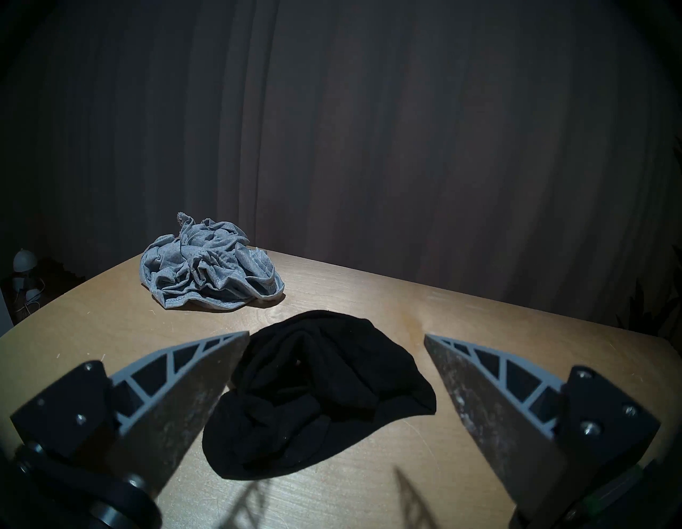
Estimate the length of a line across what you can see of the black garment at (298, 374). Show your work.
Physical size: about 10.8 cm
Edges: (277, 323), (332, 455)
Size in pixels = sqrt((332 - 277)^2 + (455 - 323)^2) = 143 px
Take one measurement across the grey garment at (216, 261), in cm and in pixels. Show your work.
Physical size: about 17.9 cm
Edges: (141, 259), (271, 263)
Size in pixels = sqrt((271 - 141)^2 + (263 - 259)^2) = 130 px
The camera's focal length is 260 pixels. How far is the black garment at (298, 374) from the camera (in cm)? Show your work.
Distance from the camera = focal length * physical size / size in pixels = 260 * 10.8 / 143 = 19.6 cm
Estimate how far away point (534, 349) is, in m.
0.334
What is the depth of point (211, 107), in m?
0.928
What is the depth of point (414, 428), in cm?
21.1
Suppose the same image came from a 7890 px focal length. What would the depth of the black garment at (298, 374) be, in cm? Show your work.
Distance from the camera = focal length * physical size / size in pixels = 7890 * 10.8 / 143 = 595.9 cm
